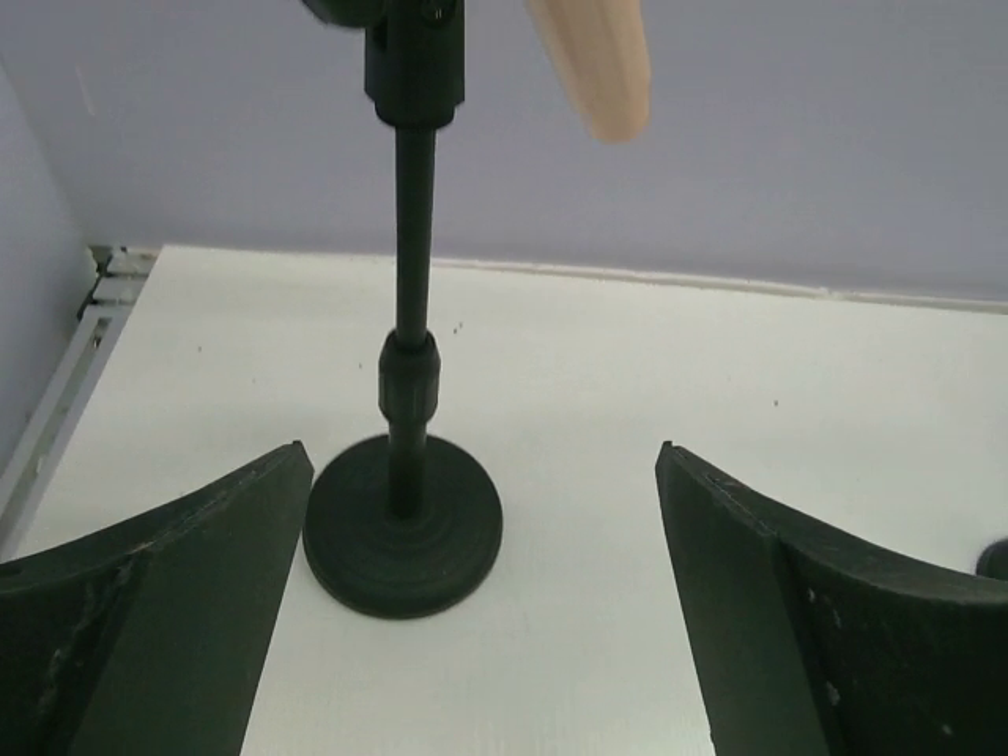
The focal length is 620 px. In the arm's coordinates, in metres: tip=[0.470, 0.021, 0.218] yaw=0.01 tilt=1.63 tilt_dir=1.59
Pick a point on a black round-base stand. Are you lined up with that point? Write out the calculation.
Black round-base stand: pixel (403, 523)
Going straight down, the gripper lands at: (433, 706)
Error right in the image ≈ -0.023 m
Error up in the image ≈ 0.084 m
Image right, in the arm's axes = (cos(yaw), sin(yaw)) = (cos(0.01), sin(0.01)) = (1.000, 0.010)
Image up, in the arm's axes = (-sin(yaw), cos(yaw)) = (-0.010, 1.000)
Move = error right × image right + error up × image up = -0.023 × (1.000, 0.010) + 0.084 × (-0.010, 1.000) = (-0.024, 0.084) m
New position = tip + move = (0.470, 0.021) + (-0.024, 0.084) = (0.446, 0.105) m
Length of the move = √((-0.024)² + 0.084²) = 0.087 m
Lined up (within 0.02 m)? 0.087 ≥ 0.02, so no
